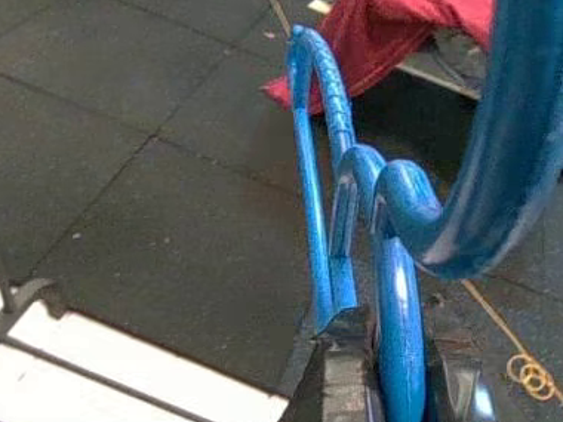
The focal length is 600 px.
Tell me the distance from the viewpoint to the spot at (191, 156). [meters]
1.246
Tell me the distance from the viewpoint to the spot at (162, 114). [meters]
1.316
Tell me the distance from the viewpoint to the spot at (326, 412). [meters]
0.069
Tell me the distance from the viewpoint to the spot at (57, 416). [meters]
0.849
